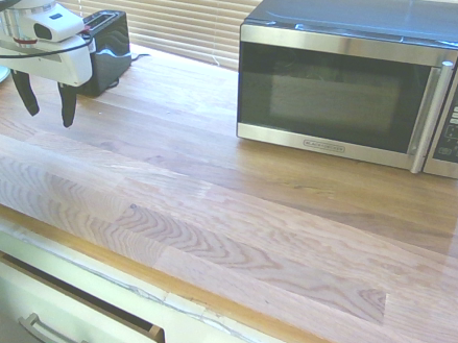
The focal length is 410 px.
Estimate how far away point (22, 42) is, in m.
0.651
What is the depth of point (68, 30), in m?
0.625
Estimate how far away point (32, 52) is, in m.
0.675
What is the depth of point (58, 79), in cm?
67.4
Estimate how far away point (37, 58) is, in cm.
67.4
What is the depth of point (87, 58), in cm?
66.0
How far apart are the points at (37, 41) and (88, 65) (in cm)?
8.3
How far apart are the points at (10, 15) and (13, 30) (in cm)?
2.5
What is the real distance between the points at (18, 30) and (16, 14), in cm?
2.6
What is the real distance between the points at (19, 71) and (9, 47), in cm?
4.5
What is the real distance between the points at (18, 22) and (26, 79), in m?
0.143
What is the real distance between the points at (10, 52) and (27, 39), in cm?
6.9
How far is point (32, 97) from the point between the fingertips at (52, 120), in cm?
5.5
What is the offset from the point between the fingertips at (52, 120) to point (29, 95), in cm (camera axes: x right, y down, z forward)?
-3.7, -4.5, -1.1
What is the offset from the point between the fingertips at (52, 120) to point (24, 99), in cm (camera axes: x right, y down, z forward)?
-4.7, -3.8, -1.1
